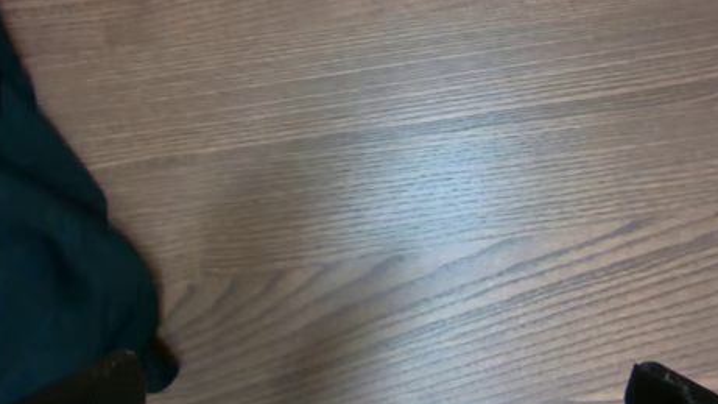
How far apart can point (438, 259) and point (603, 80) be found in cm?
18.3

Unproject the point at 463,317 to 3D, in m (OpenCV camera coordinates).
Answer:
(0.074, 0.082, 0.356)

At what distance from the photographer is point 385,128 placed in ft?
1.196

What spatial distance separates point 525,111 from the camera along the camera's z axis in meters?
0.365

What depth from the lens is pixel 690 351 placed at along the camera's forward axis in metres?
0.355

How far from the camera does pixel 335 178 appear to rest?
0.362 metres

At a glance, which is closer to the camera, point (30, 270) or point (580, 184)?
point (30, 270)

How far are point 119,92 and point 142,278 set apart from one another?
0.434 feet

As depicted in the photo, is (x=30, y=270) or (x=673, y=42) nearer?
(x=30, y=270)

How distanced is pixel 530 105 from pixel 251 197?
0.697 feet

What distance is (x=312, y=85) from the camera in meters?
0.366

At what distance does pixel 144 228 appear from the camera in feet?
1.182

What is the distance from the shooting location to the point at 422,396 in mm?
353

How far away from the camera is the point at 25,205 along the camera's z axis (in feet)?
1.091

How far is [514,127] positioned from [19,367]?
1.188 ft

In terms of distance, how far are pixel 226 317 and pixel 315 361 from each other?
69 millimetres

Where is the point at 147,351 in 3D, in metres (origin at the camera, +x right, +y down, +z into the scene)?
(-0.140, 0.099, 0.342)

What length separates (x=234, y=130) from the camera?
36.4cm

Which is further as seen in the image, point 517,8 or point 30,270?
point 517,8

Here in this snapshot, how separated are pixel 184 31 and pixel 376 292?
23.1 centimetres

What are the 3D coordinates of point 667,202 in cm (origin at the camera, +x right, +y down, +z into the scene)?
(22.9, 0.0, 36.1)
